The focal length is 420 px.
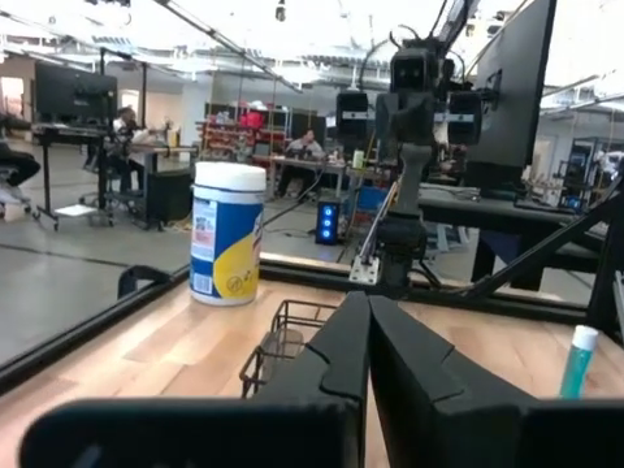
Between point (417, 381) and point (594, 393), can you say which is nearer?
point (417, 381)

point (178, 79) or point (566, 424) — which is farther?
point (178, 79)

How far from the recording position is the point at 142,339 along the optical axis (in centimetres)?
38.1

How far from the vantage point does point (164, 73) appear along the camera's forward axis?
4.36 metres

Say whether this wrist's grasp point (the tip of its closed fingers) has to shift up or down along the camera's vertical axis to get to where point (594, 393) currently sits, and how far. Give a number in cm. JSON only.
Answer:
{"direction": "down", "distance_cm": 12.6}

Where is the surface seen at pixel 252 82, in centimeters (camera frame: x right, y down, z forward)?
(-61.0, -156.6, 438.8)

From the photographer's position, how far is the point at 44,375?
32.0 cm

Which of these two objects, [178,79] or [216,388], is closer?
[216,388]

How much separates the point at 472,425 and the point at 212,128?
439.3 cm

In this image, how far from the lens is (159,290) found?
47.0 centimetres

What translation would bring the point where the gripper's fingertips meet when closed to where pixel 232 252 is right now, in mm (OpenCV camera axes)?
(-98, 0, 339)

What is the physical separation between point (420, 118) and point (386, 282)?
210 millimetres

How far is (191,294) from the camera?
18.47 inches

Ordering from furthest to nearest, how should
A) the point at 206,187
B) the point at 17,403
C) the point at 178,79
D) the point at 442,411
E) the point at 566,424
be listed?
the point at 178,79
the point at 206,187
the point at 17,403
the point at 442,411
the point at 566,424

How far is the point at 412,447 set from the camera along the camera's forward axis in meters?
0.07

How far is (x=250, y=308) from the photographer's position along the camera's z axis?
0.47 metres

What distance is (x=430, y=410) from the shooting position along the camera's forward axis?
6.0cm

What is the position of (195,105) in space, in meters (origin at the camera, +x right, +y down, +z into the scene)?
(-1.211, -1.334, 4.442)

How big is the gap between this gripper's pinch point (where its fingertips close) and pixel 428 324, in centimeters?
39.4

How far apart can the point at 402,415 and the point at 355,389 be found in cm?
1.9

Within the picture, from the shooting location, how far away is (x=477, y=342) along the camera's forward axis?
1.453 ft

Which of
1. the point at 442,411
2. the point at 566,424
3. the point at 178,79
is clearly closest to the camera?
the point at 566,424

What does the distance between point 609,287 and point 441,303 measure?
208 millimetres

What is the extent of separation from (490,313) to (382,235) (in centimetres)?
16.9

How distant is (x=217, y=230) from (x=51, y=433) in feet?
1.35

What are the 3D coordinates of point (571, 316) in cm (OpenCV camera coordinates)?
(32.9, 10.5, 51.7)

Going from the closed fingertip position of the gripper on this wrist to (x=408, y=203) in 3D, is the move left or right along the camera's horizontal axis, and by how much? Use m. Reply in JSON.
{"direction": "right", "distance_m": 0.110}
